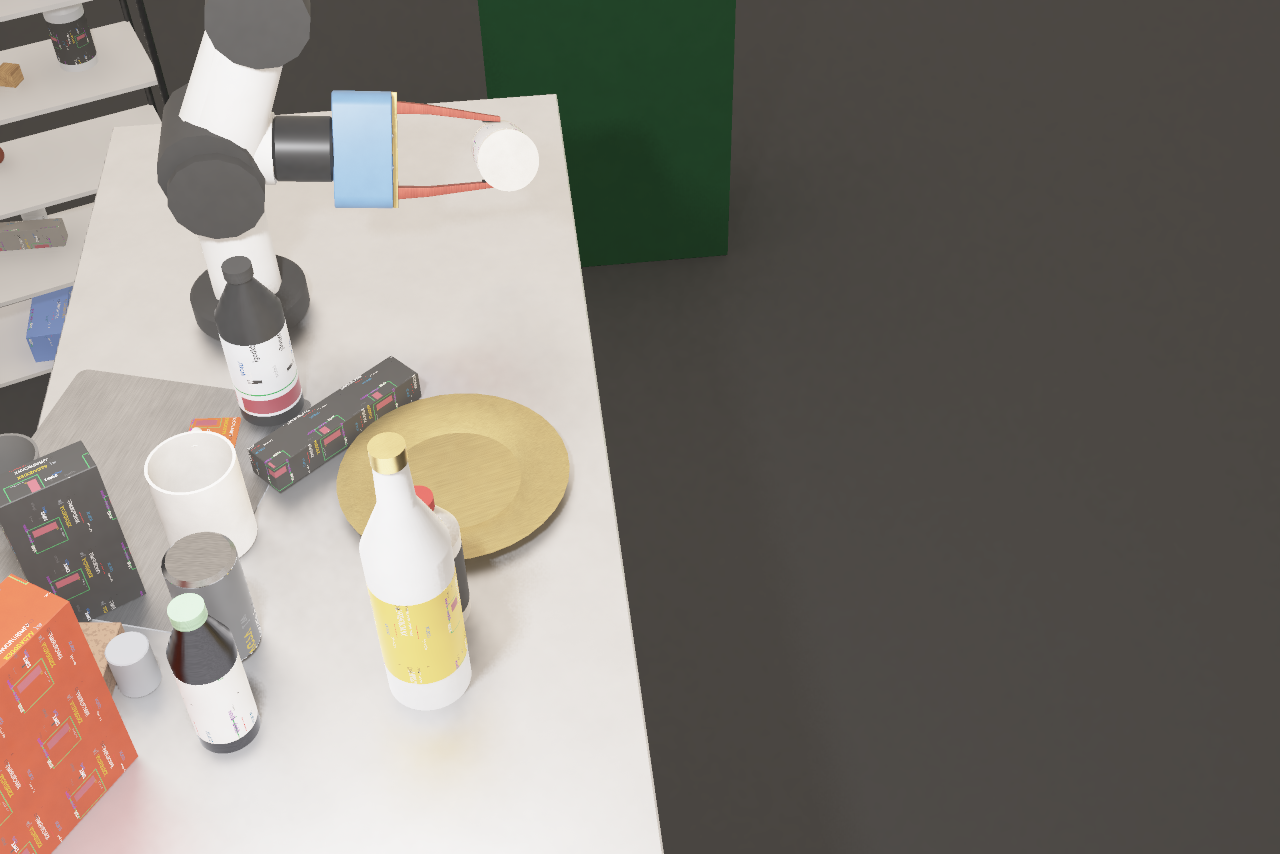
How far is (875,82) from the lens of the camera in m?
3.71

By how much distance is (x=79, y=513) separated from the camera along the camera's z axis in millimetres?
1334

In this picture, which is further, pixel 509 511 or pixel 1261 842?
pixel 1261 842

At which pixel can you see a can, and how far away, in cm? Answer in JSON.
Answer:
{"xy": [215, 582], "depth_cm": 129.9}

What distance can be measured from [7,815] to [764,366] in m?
1.98

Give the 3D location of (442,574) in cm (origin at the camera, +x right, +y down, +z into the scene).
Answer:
(-16.5, 12.3, 123.3)

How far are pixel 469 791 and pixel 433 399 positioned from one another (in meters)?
0.49

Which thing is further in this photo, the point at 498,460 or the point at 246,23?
the point at 498,460

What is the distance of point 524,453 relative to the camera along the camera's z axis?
1.56 meters

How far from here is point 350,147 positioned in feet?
5.27

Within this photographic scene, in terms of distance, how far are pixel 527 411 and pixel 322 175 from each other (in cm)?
34.2

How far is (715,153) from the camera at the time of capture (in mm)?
3025

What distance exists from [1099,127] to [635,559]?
5.724ft

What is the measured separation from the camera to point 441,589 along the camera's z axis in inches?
48.89

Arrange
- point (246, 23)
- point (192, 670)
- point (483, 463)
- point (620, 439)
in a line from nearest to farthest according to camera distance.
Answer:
point (192, 670), point (246, 23), point (483, 463), point (620, 439)

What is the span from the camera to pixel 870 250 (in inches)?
126.79

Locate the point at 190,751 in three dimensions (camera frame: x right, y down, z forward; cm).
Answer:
(-39.8, 28.8, 131.2)

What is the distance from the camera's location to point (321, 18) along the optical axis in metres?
3.98
